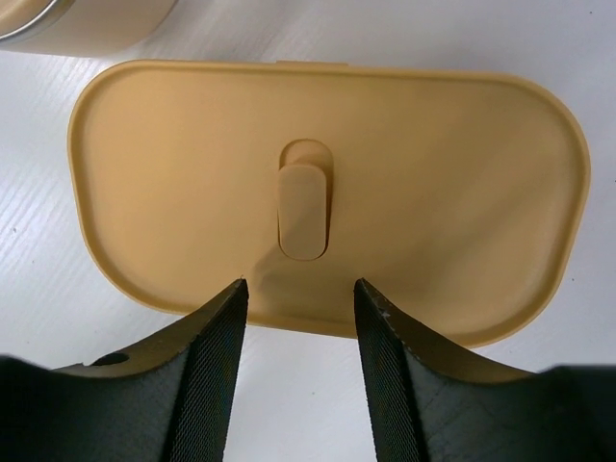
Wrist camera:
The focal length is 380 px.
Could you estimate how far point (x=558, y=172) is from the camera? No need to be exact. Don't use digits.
one hundred twenty-three millimetres

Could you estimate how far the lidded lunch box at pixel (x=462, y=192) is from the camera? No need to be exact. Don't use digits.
one hundred thirty millimetres

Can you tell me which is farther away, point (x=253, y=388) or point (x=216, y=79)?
point (x=253, y=388)

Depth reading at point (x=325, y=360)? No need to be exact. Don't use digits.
two hundred twenty-three millimetres

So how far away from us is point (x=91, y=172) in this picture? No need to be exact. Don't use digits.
one hundred fifty millimetres

